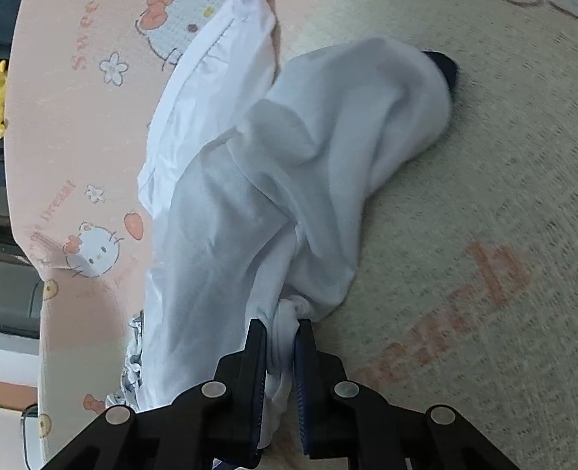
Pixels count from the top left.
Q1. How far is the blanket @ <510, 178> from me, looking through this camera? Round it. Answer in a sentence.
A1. The depth of the blanket @ <510, 178> is 0.08 meters.

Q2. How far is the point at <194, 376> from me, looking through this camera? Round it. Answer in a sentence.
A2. The depth of the point at <194, 376> is 0.13 meters.

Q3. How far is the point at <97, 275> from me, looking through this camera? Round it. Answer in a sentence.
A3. The depth of the point at <97, 275> is 0.68 meters.

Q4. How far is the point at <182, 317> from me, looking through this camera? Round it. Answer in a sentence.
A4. The depth of the point at <182, 317> is 0.12 meters.

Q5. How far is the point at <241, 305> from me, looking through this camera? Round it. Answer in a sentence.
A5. The depth of the point at <241, 305> is 0.12 meters.

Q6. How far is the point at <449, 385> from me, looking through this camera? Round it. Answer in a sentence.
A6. The depth of the point at <449, 385> is 0.08 meters.

